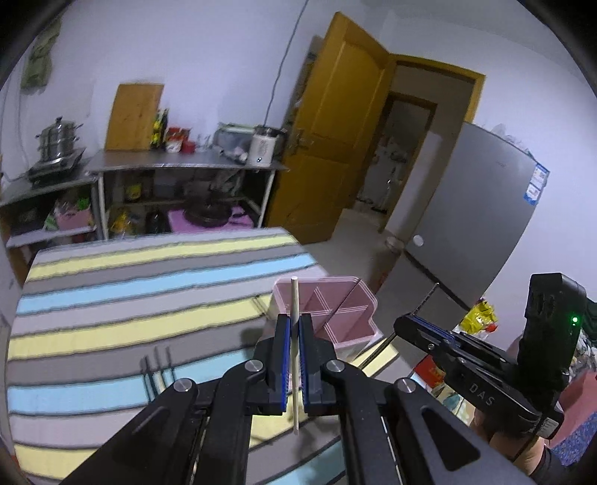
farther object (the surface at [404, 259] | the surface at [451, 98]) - the surface at [451, 98]
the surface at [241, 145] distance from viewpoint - 1.32 metres
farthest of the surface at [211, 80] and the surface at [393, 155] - the surface at [393, 155]
